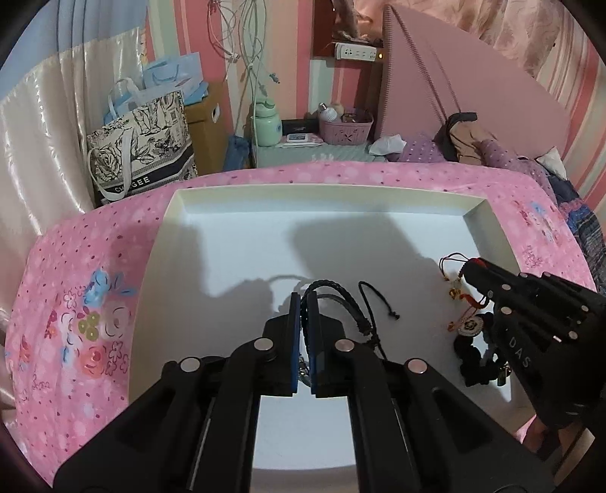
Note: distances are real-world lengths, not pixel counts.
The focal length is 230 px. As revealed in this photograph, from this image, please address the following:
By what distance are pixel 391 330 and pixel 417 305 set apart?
33mm

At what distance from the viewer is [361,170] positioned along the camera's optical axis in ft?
0.822

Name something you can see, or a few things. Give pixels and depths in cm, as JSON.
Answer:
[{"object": "patterned tote bag", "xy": [140, 148], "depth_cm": 36.2}, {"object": "lilac basket", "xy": [345, 129], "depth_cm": 76.2}, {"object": "green jar", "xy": [267, 127], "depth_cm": 73.1}, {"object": "shallow white tray", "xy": [303, 190], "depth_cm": 19.8}]

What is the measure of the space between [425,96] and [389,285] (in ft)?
2.699

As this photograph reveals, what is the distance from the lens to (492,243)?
193mm

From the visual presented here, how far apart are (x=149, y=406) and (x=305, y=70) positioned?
89.3 centimetres

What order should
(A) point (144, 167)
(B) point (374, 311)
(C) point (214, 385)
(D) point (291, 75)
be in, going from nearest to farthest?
(C) point (214, 385) < (B) point (374, 311) < (A) point (144, 167) < (D) point (291, 75)

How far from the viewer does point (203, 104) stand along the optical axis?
18.81 inches

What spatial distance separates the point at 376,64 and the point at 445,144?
1.329 feet

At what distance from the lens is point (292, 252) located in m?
0.194

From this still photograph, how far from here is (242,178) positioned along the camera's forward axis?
239 mm

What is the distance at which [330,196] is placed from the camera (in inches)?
8.02

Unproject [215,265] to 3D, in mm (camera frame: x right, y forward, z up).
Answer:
(-72, 184, -19)

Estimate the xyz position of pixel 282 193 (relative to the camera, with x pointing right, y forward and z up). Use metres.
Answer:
(-0.017, 0.199, 0.042)

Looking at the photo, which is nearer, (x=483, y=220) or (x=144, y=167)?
(x=483, y=220)

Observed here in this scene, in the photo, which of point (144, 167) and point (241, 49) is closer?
point (144, 167)

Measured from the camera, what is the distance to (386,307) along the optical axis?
0.557ft

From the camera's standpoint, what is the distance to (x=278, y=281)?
0.179 meters
